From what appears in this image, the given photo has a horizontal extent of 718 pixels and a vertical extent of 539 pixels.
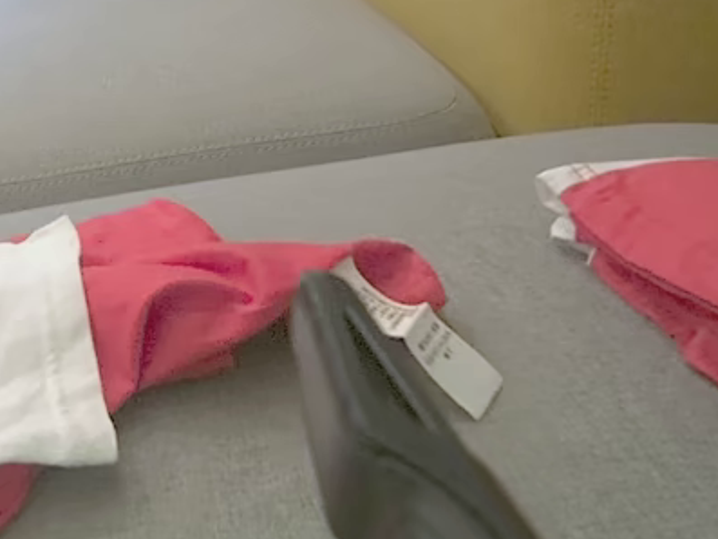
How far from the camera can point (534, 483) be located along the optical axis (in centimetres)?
27.4

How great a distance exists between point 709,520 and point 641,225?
11.8 centimetres

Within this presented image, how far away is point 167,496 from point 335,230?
17.7 centimetres

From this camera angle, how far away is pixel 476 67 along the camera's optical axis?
778mm

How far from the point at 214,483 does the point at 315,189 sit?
222 mm

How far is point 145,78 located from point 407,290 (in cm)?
44.5

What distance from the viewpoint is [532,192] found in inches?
17.59

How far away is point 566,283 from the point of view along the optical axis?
0.369m

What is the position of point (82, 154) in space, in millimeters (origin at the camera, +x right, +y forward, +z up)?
(-198, 626, 84)

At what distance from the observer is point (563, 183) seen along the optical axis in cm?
38.3

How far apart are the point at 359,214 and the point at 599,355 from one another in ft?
0.443

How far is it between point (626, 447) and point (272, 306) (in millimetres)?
108

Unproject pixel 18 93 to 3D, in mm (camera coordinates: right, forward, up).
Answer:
(-272, 685, 145)

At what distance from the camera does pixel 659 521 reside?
26.5cm

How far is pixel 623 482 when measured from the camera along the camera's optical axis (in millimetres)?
277

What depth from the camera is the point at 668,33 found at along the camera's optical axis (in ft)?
2.091

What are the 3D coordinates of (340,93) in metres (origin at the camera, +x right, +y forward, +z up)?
(-0.014, 0.689, 0.133)

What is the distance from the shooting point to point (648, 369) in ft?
1.057
